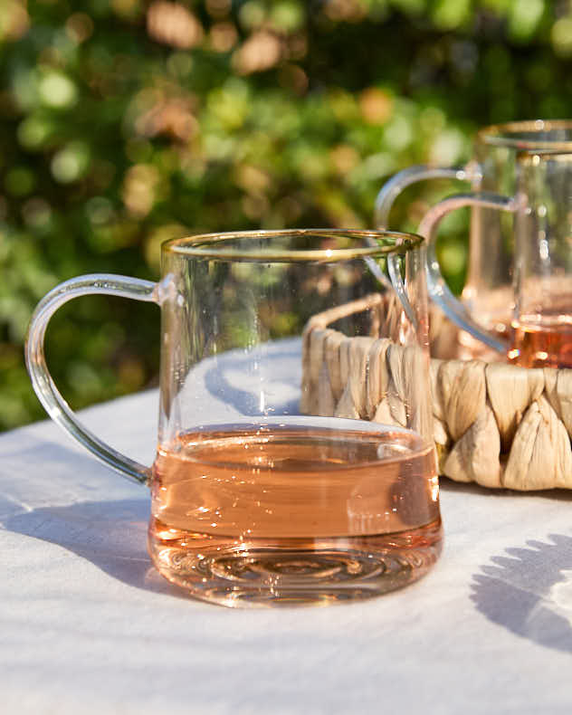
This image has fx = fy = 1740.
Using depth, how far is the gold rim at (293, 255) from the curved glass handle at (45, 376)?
~104 mm
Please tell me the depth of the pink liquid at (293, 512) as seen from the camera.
~506 mm
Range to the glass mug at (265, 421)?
~520 mm
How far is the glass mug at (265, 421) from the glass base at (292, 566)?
~44 mm
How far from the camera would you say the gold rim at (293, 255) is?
~509 mm
